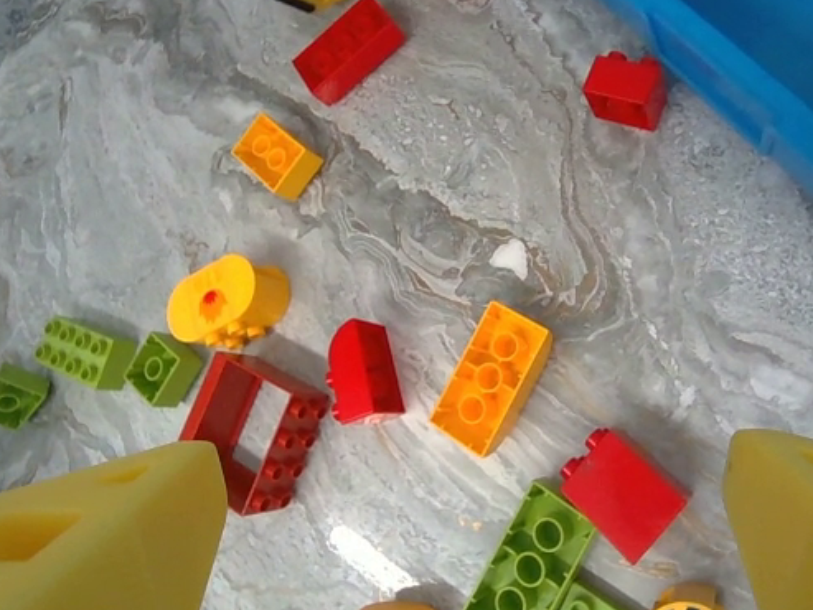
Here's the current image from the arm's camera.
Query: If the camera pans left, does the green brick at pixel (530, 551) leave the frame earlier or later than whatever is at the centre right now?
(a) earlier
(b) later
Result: (a)
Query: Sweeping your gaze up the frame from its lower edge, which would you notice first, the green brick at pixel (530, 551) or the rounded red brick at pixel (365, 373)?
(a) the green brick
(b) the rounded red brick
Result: (a)
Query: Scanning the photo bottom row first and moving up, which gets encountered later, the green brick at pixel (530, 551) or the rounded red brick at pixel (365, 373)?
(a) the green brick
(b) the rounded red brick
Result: (b)
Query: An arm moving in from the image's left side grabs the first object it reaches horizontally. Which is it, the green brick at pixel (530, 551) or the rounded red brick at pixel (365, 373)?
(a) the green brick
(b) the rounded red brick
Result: (b)
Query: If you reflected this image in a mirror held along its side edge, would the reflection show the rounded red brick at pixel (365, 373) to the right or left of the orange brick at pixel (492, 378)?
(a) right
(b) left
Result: (a)
